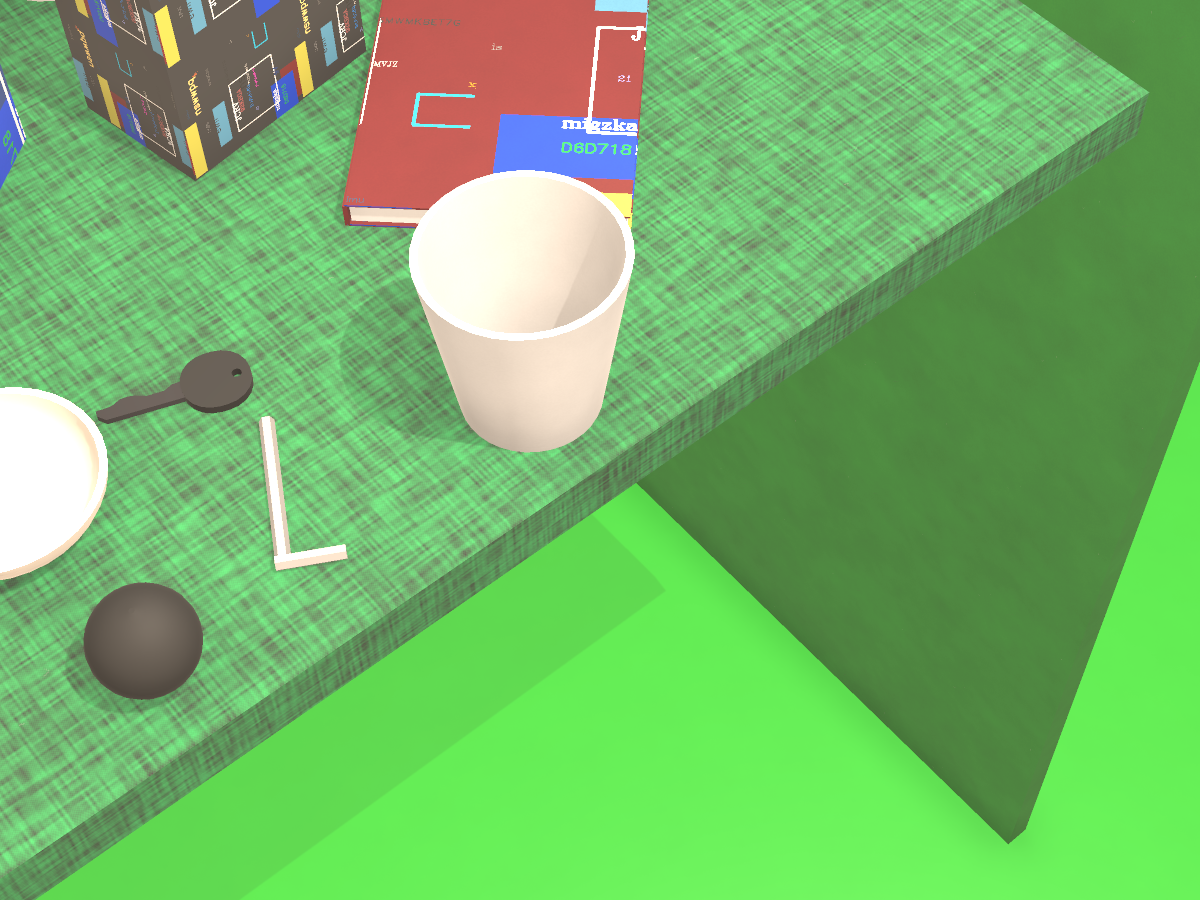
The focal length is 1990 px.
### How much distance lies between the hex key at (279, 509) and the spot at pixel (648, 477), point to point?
1072 mm

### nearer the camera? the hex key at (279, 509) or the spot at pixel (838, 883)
Pretty sure it's the hex key at (279, 509).

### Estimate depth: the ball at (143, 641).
Around 658 mm.

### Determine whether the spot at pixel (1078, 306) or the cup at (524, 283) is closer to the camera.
The cup at (524, 283) is nearer the lens.

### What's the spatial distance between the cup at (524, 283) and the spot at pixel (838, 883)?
Roughly 953 mm.

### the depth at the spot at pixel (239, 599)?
Maybe 710 mm.

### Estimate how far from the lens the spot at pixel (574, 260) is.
The spot at pixel (574, 260) sits about 739 mm away.

